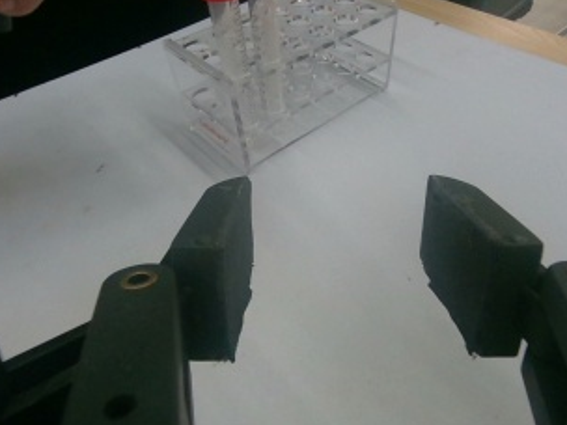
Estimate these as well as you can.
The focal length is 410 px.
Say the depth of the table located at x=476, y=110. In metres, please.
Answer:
0.321 metres
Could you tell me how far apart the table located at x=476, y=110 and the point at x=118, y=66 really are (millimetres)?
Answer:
338 millimetres
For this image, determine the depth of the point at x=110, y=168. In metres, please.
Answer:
0.308 metres
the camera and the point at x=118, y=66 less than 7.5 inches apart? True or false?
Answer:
false
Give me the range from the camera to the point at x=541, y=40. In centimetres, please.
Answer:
42.6 centimetres
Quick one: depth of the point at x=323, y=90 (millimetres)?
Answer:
304 millimetres
